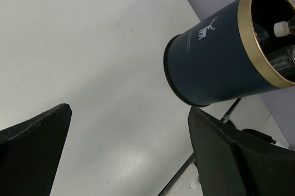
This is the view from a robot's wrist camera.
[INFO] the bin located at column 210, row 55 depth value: 47.6cm
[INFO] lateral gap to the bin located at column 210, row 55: 16.2cm to the right
